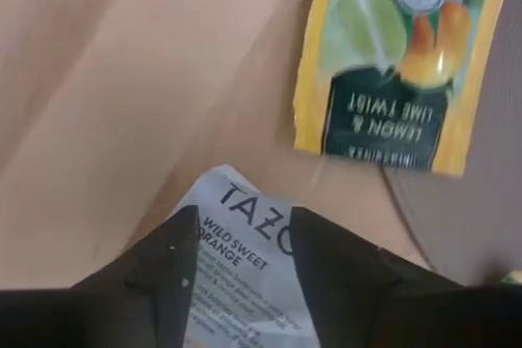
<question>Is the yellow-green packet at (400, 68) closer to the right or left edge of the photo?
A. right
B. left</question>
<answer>A.</answer>
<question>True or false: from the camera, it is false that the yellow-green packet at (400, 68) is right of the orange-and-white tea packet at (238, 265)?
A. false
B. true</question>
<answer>A.</answer>
